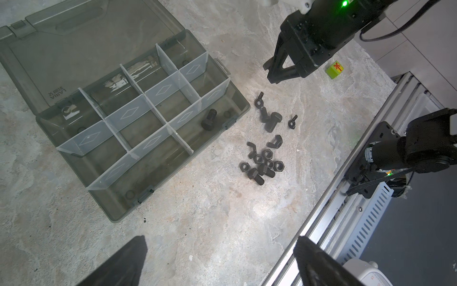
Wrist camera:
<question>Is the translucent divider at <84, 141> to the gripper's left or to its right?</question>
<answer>left</answer>
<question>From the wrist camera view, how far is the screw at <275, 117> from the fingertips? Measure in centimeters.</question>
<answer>30.3 cm</answer>
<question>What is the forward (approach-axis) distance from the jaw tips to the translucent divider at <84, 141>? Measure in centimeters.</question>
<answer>17.2 cm</answer>
